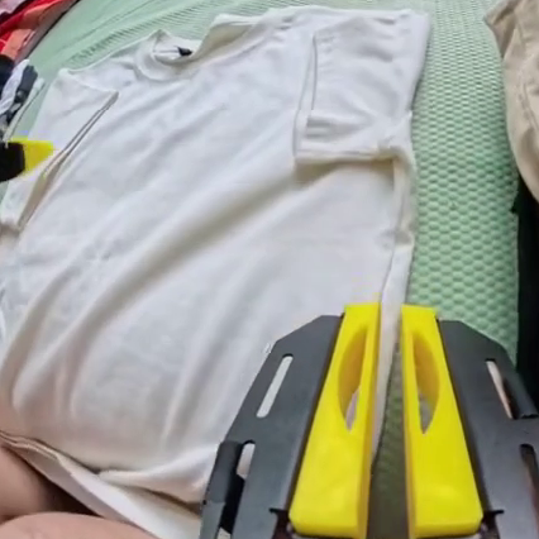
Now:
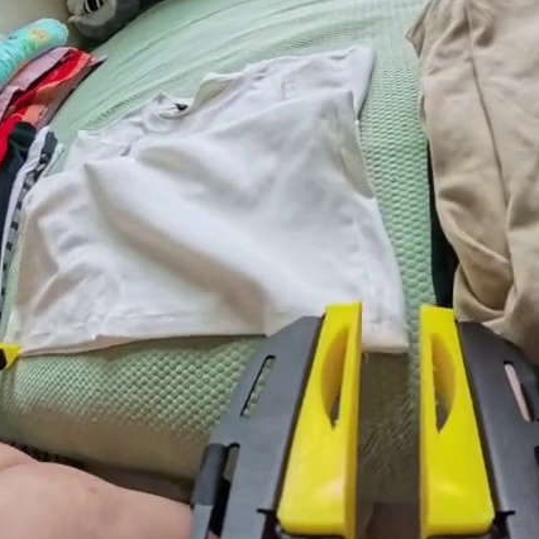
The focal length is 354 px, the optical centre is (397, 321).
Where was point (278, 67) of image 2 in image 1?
[309, 18]
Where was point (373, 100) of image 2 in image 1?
[429, 87]
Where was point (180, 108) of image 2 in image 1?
[182, 52]
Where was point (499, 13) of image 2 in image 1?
out of view
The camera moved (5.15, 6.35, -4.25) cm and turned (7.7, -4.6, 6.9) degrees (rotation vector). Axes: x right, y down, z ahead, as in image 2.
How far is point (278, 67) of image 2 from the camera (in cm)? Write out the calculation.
Match in image 1: (309, 18)
Lens distortion: too large to triangulate
Estimated depth ≈ 38.4 cm
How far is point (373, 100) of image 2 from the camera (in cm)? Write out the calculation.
Match in image 1: (429, 87)
Lens distortion: too large to triangulate
Estimated depth ≈ 32.2 cm
